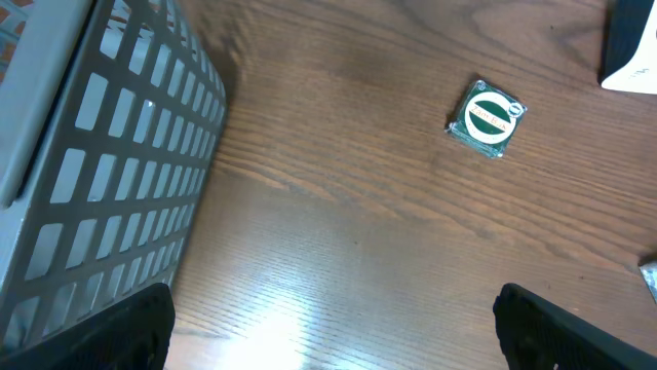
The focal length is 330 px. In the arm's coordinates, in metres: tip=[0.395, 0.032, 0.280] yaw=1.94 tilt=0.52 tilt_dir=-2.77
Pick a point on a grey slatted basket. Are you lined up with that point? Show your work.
Grey slatted basket: pixel (97, 219)
Spot straight below the gripper: (330, 232)
Offset right in the picture ≈ -0.132 m
Offset up in the picture ≈ 0.020 m
Picture right, in the arm's axes = (cos(yaw), sin(yaw)) = (cos(1.94), sin(1.94)) = (-0.361, 0.933)
Picture up, in the arm's axes = (-sin(yaw), cos(yaw)) = (-0.933, -0.361)
Move = offset right * picture right + offset up * picture up = -0.132 * (-0.361, 0.933) + 0.020 * (-0.933, -0.361) = (0.029, -0.130) m
Goal = tip + move = (0.395, 0.032) + (0.029, -0.130) = (0.424, -0.098) m
Distance to move = sqrt(0.029^2 + (-0.130)^2) = 0.133 m
Lined up (within 0.02 m)? 0.133 >= 0.02, so no
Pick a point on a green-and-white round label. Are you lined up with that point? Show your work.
Green-and-white round label: pixel (491, 112)
Spot straight below the gripper: (330, 232)
Offset right in the picture ≈ 0.172 m
Offset up in the picture ≈ 0.131 m
Picture right, in the arm's axes = (cos(yaw), sin(yaw)) = (cos(1.94), sin(1.94)) = (-0.361, 0.933)
Picture up, in the arm's axes = (-sin(yaw), cos(yaw)) = (-0.933, -0.361)
Move = offset right * picture right + offset up * picture up = 0.172 * (-0.361, 0.933) + 0.131 * (-0.933, -0.361) = (-0.184, 0.113) m
Goal = tip + move = (0.395, 0.032) + (-0.184, 0.113) = (0.211, 0.145) m
Distance to move = sqrt((-0.184)^2 + 0.113^2) = 0.216 m
Lined up (within 0.02 m)? 0.216 >= 0.02, so no
